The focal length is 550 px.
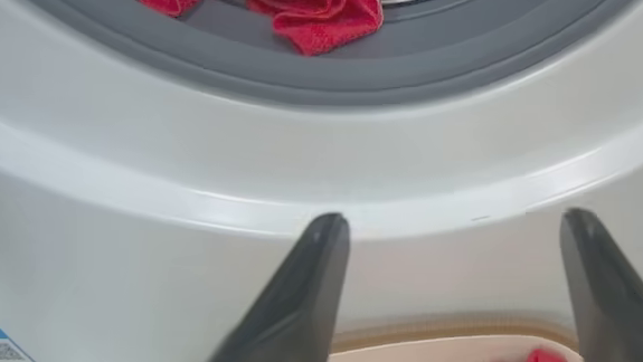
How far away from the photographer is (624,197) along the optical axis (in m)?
0.28

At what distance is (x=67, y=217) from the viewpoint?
315 mm

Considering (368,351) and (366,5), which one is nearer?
(366,5)

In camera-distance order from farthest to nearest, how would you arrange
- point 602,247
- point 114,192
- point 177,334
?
point 177,334
point 114,192
point 602,247

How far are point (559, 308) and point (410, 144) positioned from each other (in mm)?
184

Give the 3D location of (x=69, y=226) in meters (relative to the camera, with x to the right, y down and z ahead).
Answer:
(-0.127, 0.024, 0.321)

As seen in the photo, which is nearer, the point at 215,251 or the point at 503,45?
the point at 503,45

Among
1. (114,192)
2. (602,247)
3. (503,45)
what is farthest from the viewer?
(114,192)

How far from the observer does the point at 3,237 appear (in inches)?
13.00

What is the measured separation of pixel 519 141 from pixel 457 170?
0.04 meters

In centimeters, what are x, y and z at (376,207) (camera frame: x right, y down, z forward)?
(3.2, 1.6, 31.4)

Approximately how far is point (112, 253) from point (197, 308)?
68 millimetres

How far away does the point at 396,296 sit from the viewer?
0.36 metres

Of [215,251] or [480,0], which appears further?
[215,251]

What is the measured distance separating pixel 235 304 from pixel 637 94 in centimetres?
27.2

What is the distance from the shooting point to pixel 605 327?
0.238 ft

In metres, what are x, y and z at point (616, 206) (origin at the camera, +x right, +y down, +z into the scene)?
(0.166, 0.015, 0.283)

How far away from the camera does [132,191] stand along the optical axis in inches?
12.17

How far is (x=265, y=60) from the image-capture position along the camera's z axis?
0.26 meters

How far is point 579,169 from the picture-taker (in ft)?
0.90

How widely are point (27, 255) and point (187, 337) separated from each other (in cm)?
11.5

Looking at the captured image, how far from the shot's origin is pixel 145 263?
34.2cm

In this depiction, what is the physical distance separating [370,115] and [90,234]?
0.535 ft
